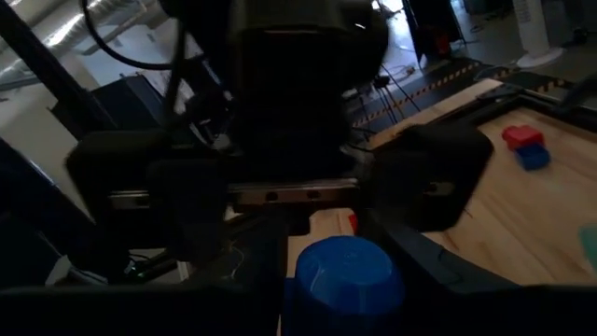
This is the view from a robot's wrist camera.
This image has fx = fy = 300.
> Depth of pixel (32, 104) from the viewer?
Around 349.6 cm
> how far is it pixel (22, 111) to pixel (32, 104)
Around 13.5 cm
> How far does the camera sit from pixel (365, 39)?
Around 12.3 cm
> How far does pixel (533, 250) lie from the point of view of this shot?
Around 32.7 cm
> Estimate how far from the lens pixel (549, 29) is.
Around 246.6 cm
